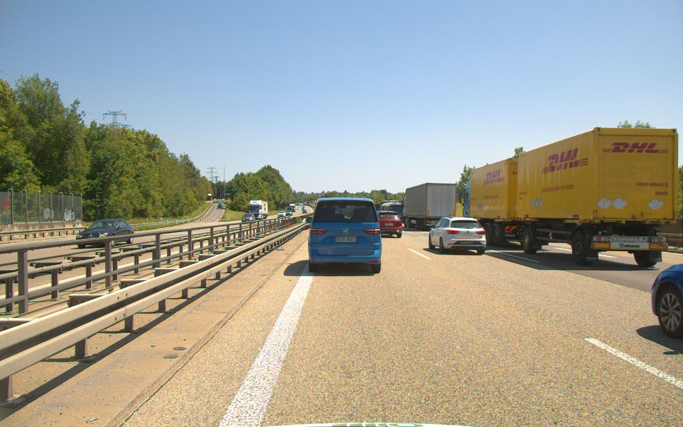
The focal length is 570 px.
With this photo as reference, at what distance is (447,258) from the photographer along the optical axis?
20.0 meters

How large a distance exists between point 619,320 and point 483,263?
978cm

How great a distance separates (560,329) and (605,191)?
35.3 feet

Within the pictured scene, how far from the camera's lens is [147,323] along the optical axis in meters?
7.64

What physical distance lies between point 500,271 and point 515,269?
36.6 inches

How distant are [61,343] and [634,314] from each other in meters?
8.24

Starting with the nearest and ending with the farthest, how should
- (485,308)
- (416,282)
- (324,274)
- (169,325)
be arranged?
(169,325), (485,308), (416,282), (324,274)

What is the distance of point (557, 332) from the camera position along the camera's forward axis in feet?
25.0

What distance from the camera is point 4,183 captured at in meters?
48.6

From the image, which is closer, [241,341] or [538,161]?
[241,341]

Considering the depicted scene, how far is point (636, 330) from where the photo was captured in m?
7.89

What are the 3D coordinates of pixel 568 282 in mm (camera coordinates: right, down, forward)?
(5170, 1612, 13410)

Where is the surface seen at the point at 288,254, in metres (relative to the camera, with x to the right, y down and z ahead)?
(-2.06, 1.50, 20.17)

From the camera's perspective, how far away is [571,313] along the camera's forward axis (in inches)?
364

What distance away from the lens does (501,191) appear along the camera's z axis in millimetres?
27191

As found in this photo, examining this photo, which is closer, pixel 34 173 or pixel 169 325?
pixel 169 325

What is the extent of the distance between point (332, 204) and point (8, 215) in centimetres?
4268

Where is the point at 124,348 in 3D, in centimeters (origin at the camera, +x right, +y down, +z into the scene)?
(-241, 142, 621)

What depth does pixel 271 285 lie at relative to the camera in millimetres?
12213

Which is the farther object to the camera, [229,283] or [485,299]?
[229,283]

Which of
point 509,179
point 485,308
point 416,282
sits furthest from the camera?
point 509,179

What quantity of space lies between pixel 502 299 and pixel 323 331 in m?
4.27

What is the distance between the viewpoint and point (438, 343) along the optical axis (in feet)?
22.7
